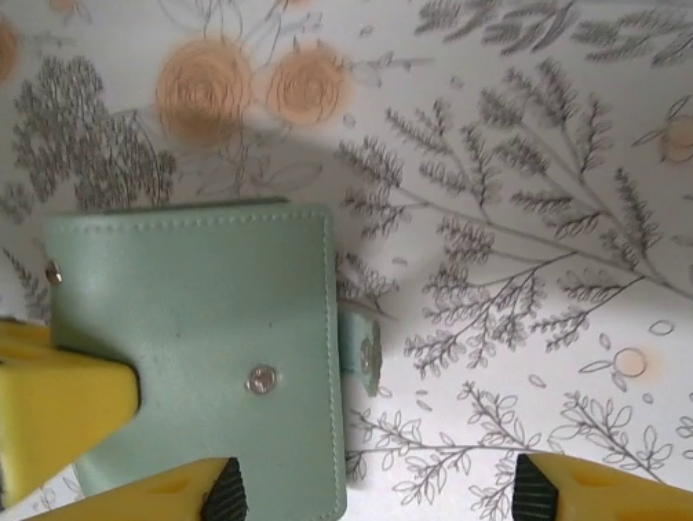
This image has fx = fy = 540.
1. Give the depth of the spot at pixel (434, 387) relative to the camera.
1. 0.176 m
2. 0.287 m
1
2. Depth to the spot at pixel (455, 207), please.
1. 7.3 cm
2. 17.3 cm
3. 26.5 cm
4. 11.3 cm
2
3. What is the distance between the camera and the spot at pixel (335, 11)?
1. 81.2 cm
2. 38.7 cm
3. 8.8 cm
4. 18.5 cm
4
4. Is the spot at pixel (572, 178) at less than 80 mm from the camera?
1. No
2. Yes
1
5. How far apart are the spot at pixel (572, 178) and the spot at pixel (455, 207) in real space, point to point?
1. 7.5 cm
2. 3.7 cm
2
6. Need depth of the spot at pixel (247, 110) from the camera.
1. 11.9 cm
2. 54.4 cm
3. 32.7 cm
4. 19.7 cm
4
